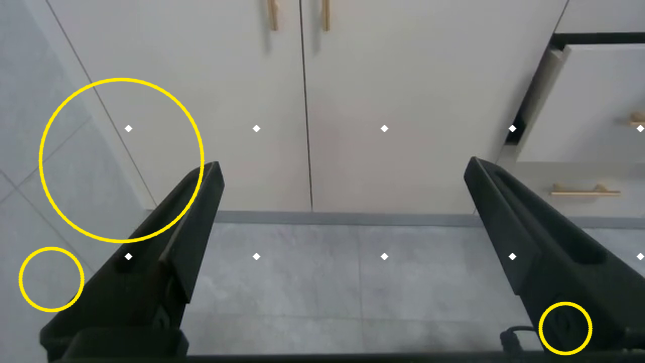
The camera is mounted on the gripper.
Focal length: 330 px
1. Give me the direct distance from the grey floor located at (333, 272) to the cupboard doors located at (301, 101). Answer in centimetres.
47.7 cm
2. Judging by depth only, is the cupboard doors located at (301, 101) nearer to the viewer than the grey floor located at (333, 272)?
yes
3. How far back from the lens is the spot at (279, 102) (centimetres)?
65.0 cm
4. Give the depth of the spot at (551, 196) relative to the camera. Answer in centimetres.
78.6 cm
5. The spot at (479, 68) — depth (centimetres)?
58.5 cm
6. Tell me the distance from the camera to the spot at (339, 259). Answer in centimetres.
92.0 cm
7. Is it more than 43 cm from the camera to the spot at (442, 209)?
yes
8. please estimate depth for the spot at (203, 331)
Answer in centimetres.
78.4 cm
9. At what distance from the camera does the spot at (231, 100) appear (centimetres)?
64.9 cm
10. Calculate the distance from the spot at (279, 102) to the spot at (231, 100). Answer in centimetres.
9.7 cm
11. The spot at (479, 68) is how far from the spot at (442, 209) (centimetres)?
38.7 cm
